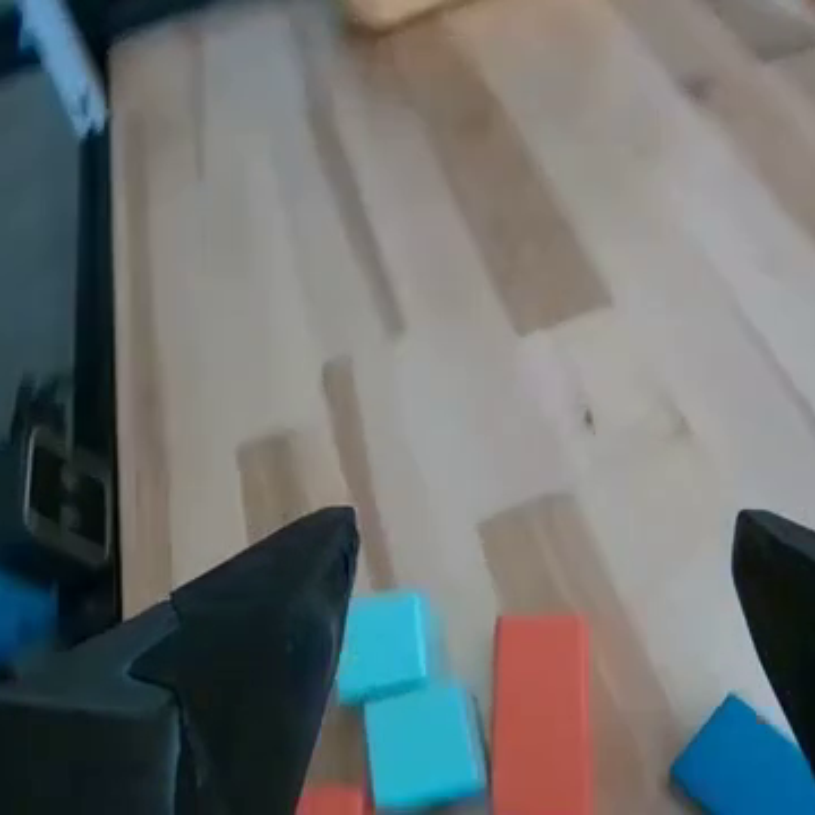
If this photo were mirrored left-to-right, would the orange block located at 539,687 then appear to the left of the blue bar block located at 741,768? -> No
Which edge of the photo, left or right, is the blue bar block located at 741,768 nearer to? -> Right
If the camera were level and pointing due south, would the orange block located at 539,687 be toward the east or west? -> West
